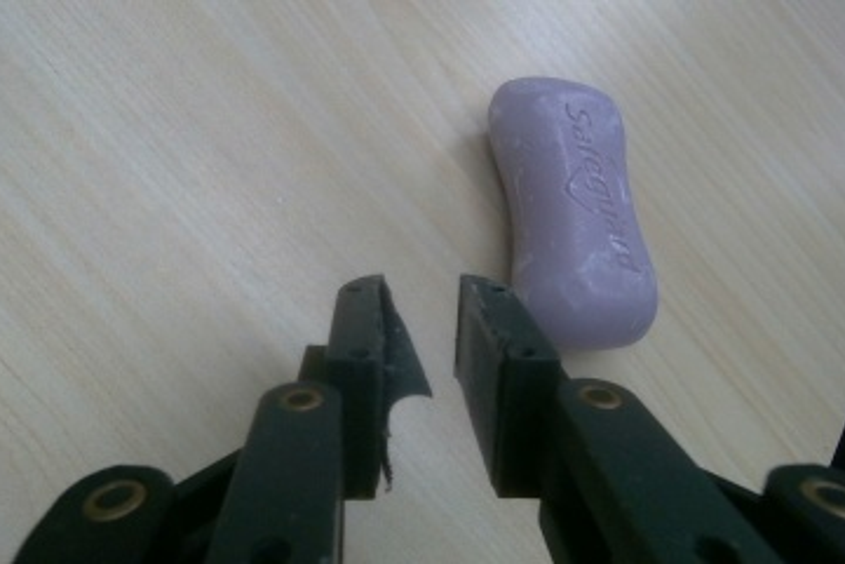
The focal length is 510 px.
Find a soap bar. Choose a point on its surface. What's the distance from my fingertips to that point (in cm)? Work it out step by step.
Where the fingertips would meet: at (415, 311), depth ~ 11.2 cm
Soap bar: at (585, 276), depth ~ 14.7 cm
Forward = object depth - fingertip depth = 14.7 - 11.2 = 3.5 cm
Right of the fingertips ~ 5.2 cm
Down from the fingertips ~ -0.8 cm
Total distance = sqrt(forward**2 + right**2 + down**2) = sqrt(3.5**2 + 5.2**2 + (-0.8)**2) = 6.3 cm
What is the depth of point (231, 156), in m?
0.153
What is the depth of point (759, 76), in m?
0.267
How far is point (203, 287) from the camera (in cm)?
14.1
